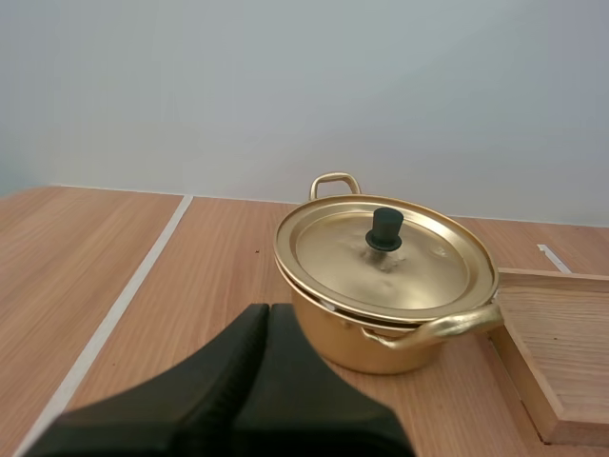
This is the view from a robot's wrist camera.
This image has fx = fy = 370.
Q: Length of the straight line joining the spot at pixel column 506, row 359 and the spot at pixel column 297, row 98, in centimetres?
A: 33.2
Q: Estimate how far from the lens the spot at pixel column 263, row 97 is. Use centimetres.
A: 42.4
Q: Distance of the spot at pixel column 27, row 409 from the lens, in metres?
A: 0.228
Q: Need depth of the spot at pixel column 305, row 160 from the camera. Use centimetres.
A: 46.4
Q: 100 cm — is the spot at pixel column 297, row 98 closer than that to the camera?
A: yes
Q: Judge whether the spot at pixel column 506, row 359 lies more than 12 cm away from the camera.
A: yes
